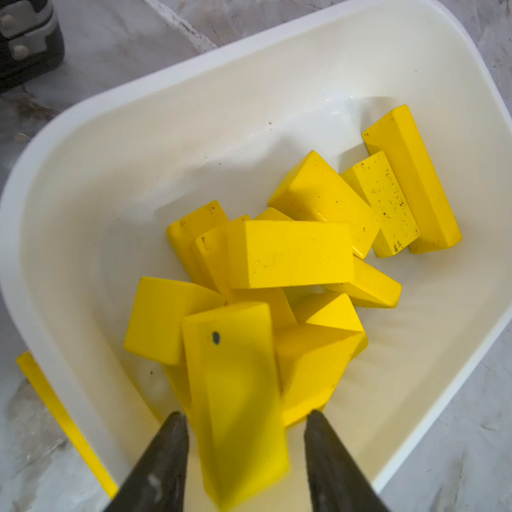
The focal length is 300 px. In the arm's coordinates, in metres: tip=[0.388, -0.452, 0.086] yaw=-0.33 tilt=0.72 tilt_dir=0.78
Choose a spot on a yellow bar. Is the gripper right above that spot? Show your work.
Yellow bar: at (235, 395)
Going straight down, the gripper lands at: (243, 422)
Error right in the picture ≈ -0.003 m
Error up in the picture ≈ 0.008 m
Picture right, in the arm's axes = (cos(yaw), sin(yaw)) = (cos(-0.33), sin(-0.33)) = (0.946, -0.324)
Picture up, in the arm's axes = (-sin(yaw), cos(yaw)) = (0.324, 0.946)
Move = error right × picture right + error up × picture up = -0.003 × (0.946, -0.324) + 0.008 × (0.324, 0.946) = (0.000, 0.009) m
New position = tip + move = (0.388, -0.452) + (0.000, 0.009) = (0.388, -0.443) m
Length of the move = √(0.000² + 0.009²) = 0.009 m
Lined up (within 0.02 m)? 0.009 < 0.02, so yes
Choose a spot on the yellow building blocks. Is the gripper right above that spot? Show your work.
Yellow building blocks: at (290, 252)
Going straight down, the gripper lands at: (243, 422)
Error right in the picture ≈ 0.022 m
Error up in the picture ≈ 0.055 m
Picture right, in the arm's axes = (cos(yaw), sin(yaw)) = (cos(-0.33), sin(-0.33)) = (0.946, -0.324)
Picture up, in the arm's axes = (-sin(yaw), cos(yaw)) = (0.324, 0.946)
Move = error right × picture right + error up × picture up = 0.022 × (0.946, -0.324) + 0.055 × (0.324, 0.946) = (0.039, 0.045) m
New position = tip + move = (0.388, -0.452) + (0.039, 0.045) = (0.427, -0.407) m
Length of the move = √(0.039² + 0.045²) = 0.060 m
Lined up (within 0.02 m)? 0.060 ≥ 0.02, so no
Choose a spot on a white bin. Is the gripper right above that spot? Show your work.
White bin: at (113, 175)
Going straight down, the gripper lands at: (243, 422)
Error right in the picture ≈ -0.046 m
Error up in the picture ≈ 0.088 m
Picture right, in the arm's axes = (cos(yaw), sin(yaw)) = (cos(-0.33), sin(-0.33)) = (0.946, -0.324)
Picture up, in the arm's axes = (-sin(yaw), cos(yaw)) = (0.324, 0.946)
Move = error right × picture right + error up × picture up = -0.046 × (0.946, -0.324) + 0.088 × (0.324, 0.946) = (-0.015, 0.098) m
New position = tip + move = (0.388, -0.452) + (-0.015, 0.098) = (0.373, -0.354) m
Length of the move = √((-0.015)² + 0.098²) = 0.099 m
Lined up (within 0.02 m)? 0.099 ≥ 0.02, so no
